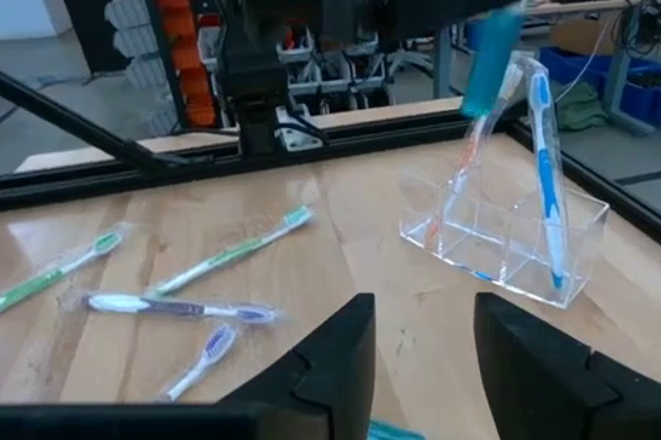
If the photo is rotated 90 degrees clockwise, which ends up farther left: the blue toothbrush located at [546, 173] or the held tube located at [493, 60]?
the blue toothbrush
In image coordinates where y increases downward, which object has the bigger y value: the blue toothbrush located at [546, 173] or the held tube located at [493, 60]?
the blue toothbrush
